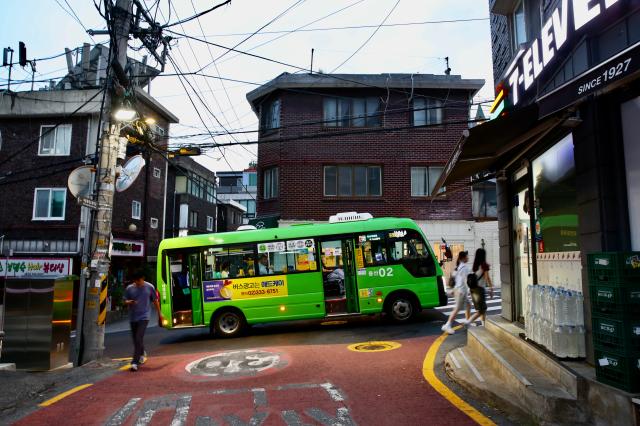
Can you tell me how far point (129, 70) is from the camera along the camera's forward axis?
1292 cm

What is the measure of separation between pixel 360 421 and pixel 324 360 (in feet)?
10.6

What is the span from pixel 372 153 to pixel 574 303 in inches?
638

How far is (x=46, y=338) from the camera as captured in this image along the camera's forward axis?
336 inches

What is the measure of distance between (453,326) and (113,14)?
34.9 ft

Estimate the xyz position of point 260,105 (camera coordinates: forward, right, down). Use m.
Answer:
(23.06, -2.93, -5.29)

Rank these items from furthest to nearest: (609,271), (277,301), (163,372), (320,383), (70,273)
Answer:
(70,273) > (277,301) > (163,372) > (320,383) > (609,271)

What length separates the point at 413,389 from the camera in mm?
6156

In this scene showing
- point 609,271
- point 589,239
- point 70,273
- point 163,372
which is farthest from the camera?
point 70,273

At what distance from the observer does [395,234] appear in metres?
12.2

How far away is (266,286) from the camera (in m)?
12.1

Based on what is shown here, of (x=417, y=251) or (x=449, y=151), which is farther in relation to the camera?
(x=449, y=151)

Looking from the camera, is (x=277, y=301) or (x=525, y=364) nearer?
(x=525, y=364)

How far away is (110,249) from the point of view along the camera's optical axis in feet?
33.2

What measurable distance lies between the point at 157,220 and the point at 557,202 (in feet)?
82.0

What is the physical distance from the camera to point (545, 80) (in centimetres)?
673

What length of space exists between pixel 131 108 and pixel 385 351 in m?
8.03

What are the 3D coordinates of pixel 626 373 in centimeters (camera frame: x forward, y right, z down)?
(407, 266, 139)

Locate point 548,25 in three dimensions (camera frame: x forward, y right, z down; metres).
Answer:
(6.48, 3.16, -2.59)

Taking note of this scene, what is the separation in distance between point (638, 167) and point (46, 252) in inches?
906

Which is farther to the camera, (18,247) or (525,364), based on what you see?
(18,247)

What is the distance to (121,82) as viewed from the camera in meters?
10.4

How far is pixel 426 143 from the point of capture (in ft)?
70.3
